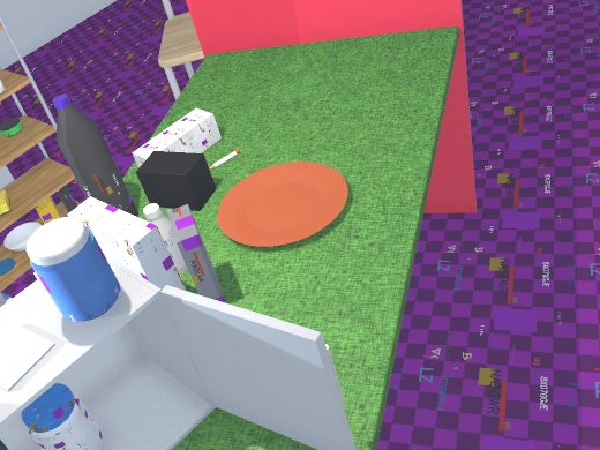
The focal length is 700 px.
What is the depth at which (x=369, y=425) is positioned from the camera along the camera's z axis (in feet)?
3.25

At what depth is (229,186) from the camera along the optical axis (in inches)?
59.97

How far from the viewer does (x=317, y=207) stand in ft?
4.57

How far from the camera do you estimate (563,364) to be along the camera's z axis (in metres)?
1.75

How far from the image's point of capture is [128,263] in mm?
1204

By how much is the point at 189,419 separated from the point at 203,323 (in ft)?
0.76

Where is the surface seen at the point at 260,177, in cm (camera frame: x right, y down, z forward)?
(-8.6, -10.3, 149.9)

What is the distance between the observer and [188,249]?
3.789 ft

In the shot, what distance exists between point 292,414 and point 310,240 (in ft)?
1.47

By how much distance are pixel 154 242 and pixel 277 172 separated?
0.41 metres

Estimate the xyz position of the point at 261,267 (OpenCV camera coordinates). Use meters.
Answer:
(-0.072, 0.078, 1.297)

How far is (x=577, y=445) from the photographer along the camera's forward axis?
5.186 ft

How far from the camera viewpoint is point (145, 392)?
1110 millimetres

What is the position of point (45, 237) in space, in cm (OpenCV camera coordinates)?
(-31.9, 1.5, 85.1)

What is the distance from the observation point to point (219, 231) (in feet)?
4.62
